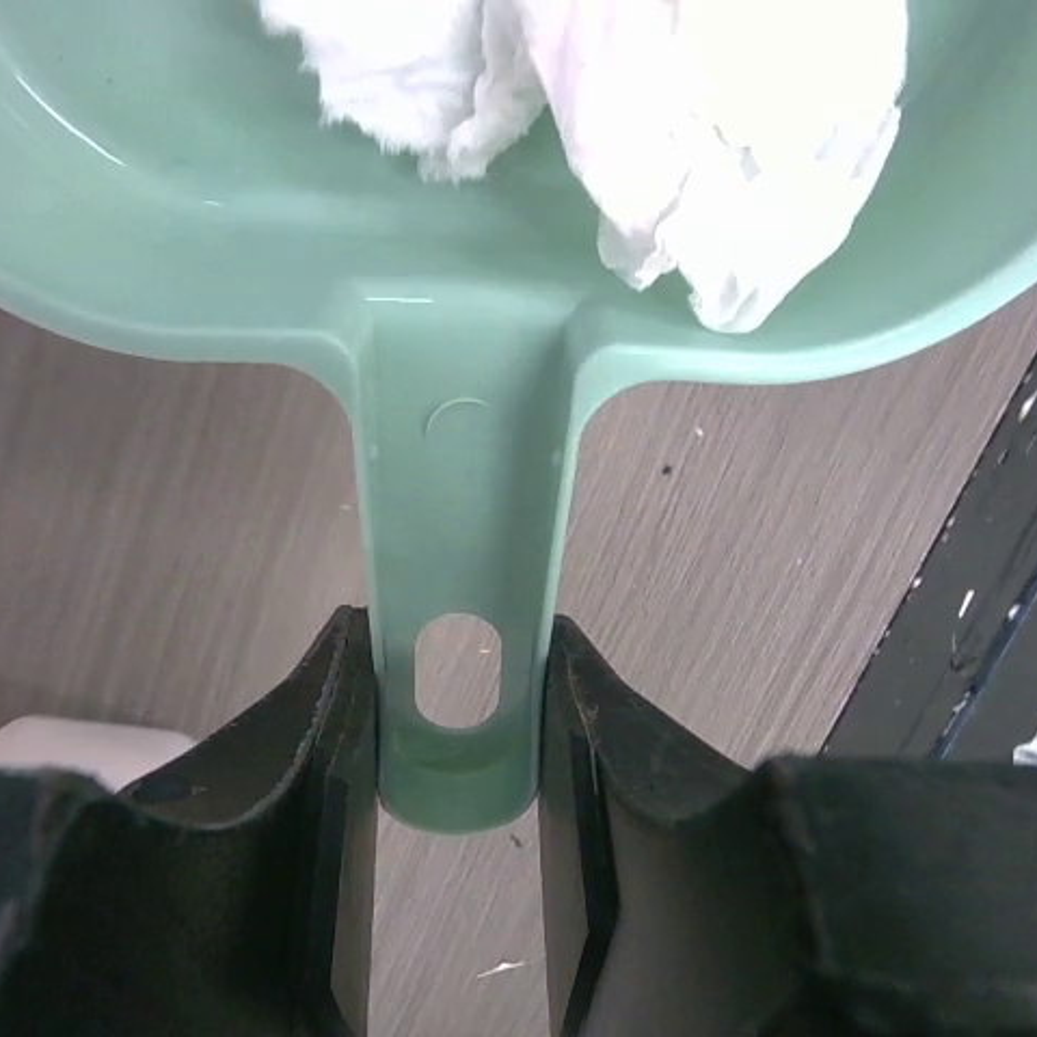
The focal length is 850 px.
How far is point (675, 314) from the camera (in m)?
0.097
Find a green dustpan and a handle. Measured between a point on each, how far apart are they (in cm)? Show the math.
Green dustpan: at (119, 167), depth ~ 10.6 cm
Handle: at (465, 433), depth ~ 10.6 cm
Difference across the image ~ 5.5 cm
Depth difference = 10.6 - 10.6 = 0.0 cm
Distance = sqrt(difference across the image**2 + depth difference**2) = sqrt(5.5**2 + 0.0**2) = 5.5 cm
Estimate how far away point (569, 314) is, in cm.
9.7
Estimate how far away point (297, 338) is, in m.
0.091
